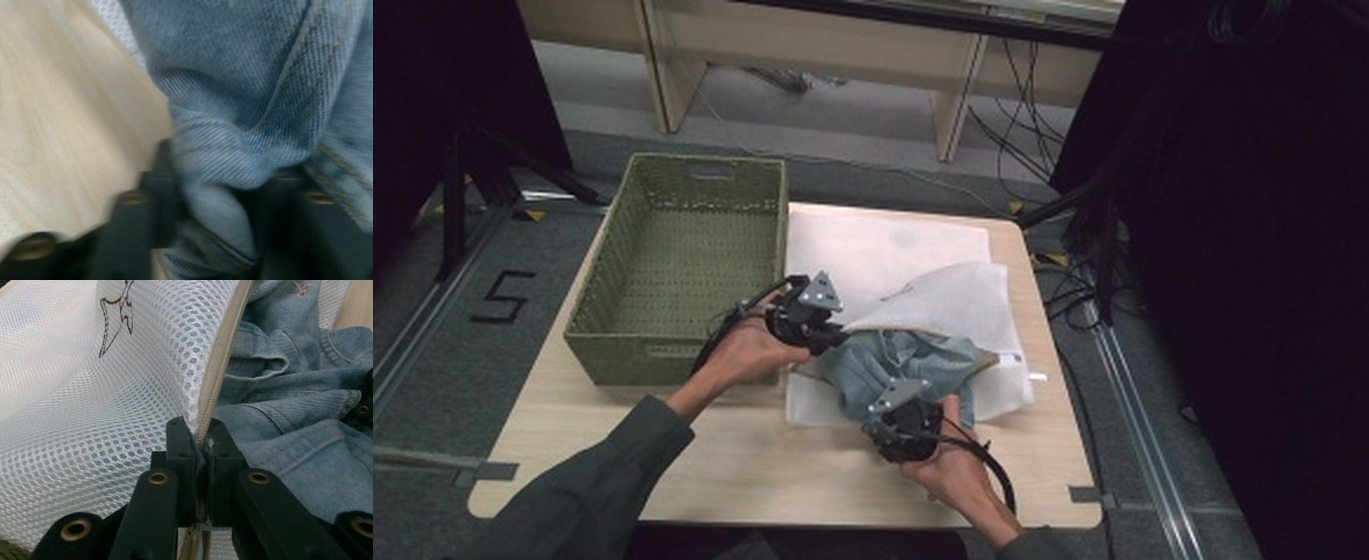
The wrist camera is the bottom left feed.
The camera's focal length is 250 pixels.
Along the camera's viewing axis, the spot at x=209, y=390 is 10.0cm out.
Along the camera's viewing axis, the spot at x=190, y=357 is 10.3cm out.
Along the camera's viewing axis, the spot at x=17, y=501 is 11.2cm out.
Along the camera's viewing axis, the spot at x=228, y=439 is 8.8cm out.
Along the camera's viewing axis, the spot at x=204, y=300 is 11.4cm out.
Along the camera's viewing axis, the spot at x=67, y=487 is 10.8cm out.
